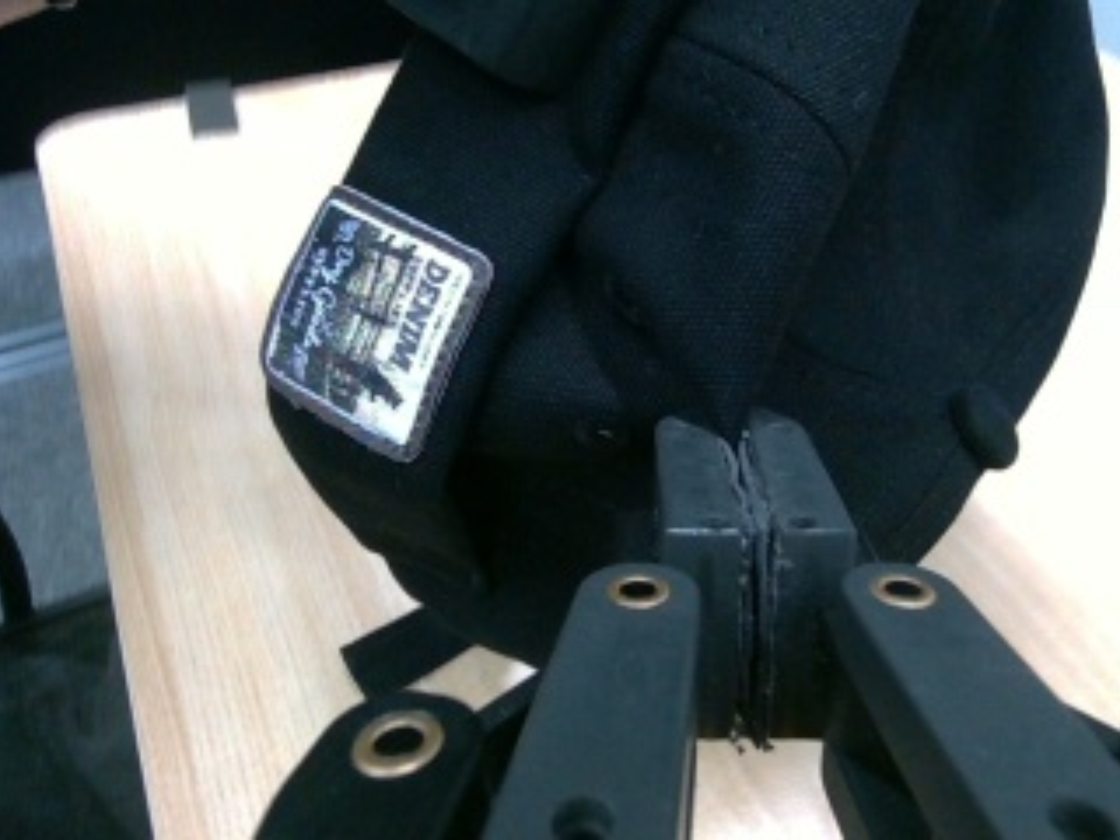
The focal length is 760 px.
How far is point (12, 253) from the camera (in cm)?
125.6
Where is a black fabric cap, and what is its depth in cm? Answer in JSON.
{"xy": [778, 218], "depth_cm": 9.3}
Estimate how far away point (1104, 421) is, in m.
0.270
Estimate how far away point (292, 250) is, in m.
0.303
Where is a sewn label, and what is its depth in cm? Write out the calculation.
Position in the image: (386, 285)
Opposite edges: (326, 418), (419, 222)
Span in the image = sqrt((419 - 326)^2 + (418 - 222)^2) = 217 px
Real span ≈ 3.3 cm
Distance from the camera = focal length * real span / span in the image = 760 * 3.3 / 217 = 11.6 cm
